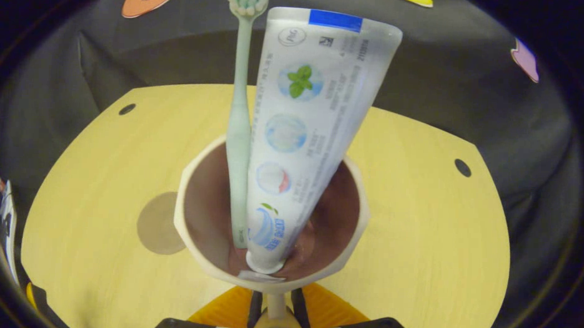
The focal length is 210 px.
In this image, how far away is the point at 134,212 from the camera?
19.2cm

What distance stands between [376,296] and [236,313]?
0.159 metres

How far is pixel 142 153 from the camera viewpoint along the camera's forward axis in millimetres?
261

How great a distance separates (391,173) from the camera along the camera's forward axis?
10.68 inches

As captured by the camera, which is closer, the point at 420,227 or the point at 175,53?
the point at 420,227

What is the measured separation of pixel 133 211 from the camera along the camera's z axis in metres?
0.192

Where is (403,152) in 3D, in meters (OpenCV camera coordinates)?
(0.192, -0.028, 0.309)

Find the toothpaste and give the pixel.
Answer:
(303,121)

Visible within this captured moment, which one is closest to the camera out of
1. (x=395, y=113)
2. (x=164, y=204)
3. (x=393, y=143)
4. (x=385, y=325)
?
(x=385, y=325)

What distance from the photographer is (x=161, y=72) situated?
0.407 metres

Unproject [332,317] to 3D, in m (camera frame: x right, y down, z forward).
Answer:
(0.022, 0.083, 0.068)

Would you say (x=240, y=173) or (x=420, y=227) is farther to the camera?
(x=420, y=227)

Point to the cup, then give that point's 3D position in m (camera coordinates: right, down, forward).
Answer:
(197, 183), at (-0.041, 0.009, 0.080)

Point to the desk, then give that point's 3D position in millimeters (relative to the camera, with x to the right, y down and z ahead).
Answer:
(428, 239), at (182, 104, 199)

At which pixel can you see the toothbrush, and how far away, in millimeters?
(240, 133), 81 millimeters

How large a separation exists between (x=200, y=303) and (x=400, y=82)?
52.7 cm

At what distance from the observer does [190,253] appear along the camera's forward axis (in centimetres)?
16.9

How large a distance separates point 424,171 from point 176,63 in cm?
60.0

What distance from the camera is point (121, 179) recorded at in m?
0.223

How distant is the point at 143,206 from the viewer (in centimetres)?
19.9

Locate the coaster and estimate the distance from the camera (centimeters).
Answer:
[158,223], 18.7 centimeters

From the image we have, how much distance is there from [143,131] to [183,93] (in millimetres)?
153
